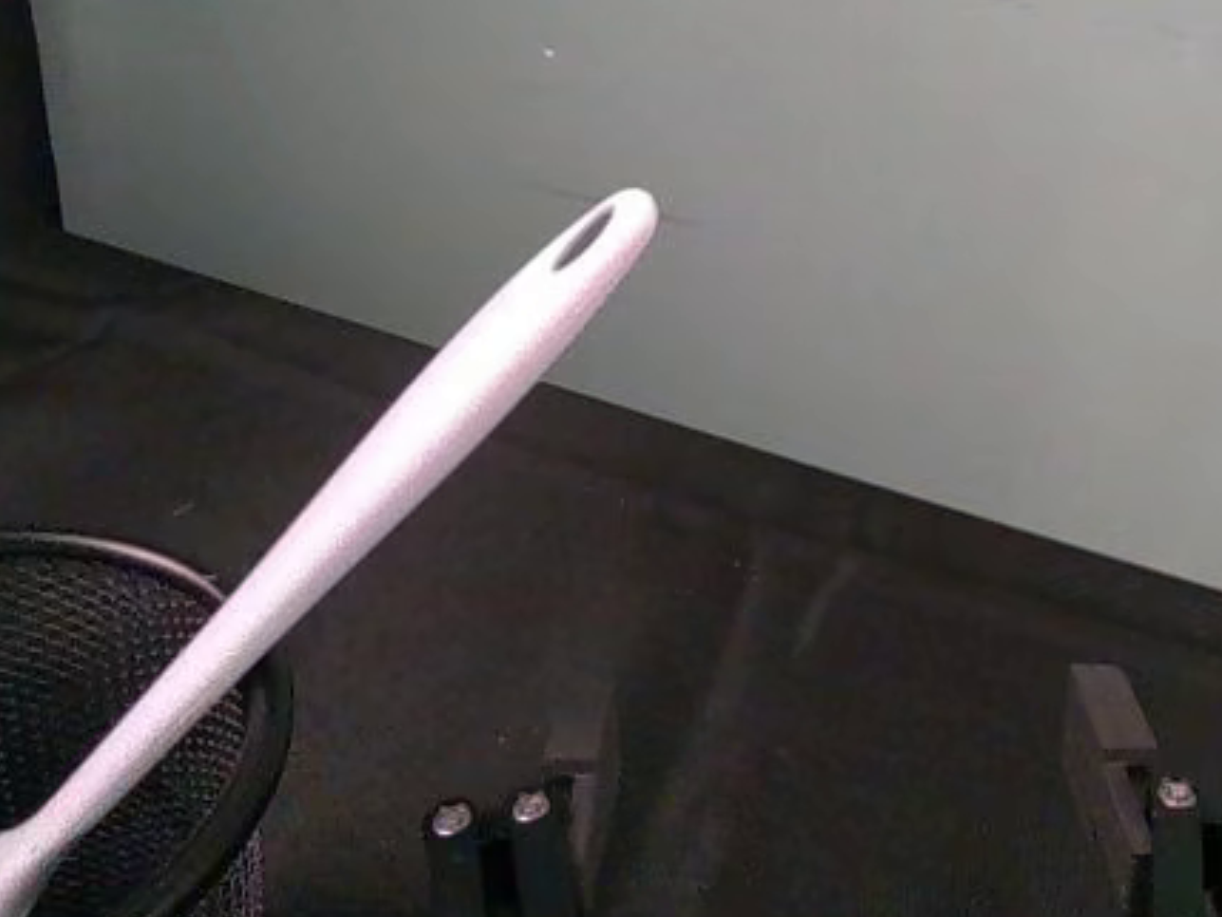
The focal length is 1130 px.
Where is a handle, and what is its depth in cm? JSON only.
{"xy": [522, 328], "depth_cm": 14.9}
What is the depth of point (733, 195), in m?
0.71
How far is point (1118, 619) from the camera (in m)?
0.35
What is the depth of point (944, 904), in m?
0.26
